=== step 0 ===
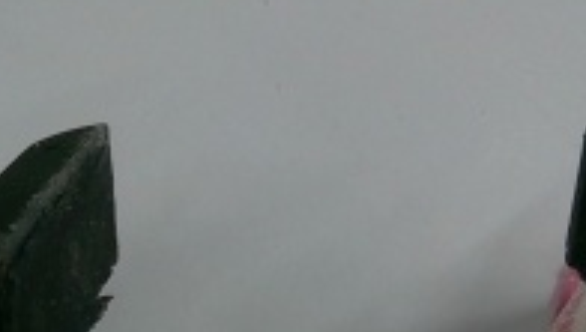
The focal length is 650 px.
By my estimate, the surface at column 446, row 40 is 30.9cm from the camera.
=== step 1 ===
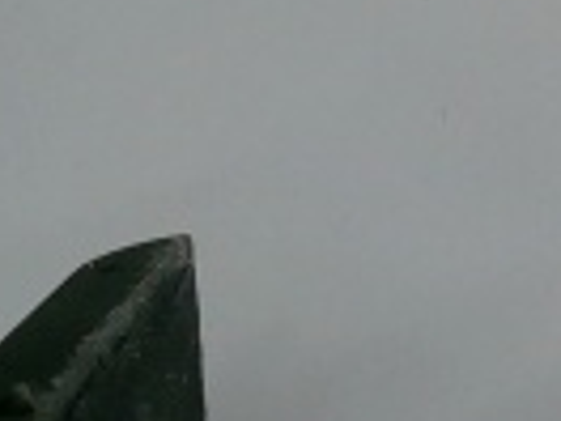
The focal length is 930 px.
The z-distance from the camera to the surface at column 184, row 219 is 23.7cm.
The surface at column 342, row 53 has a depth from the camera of 28.2cm.
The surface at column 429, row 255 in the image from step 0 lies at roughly 23.1cm from the camera.
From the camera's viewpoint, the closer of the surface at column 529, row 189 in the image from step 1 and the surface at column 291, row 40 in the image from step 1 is the surface at column 529, row 189 in the image from step 1.
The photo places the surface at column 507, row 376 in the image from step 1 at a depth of 20.4cm.
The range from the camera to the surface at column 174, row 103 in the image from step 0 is 25.9cm.
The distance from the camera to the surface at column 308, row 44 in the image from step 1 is 28.4cm.
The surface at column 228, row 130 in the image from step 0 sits 25.5cm from the camera.
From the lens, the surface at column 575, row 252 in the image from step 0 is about 9.9cm away.
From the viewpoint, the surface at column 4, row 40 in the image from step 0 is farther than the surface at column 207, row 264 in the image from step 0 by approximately 5.1cm.
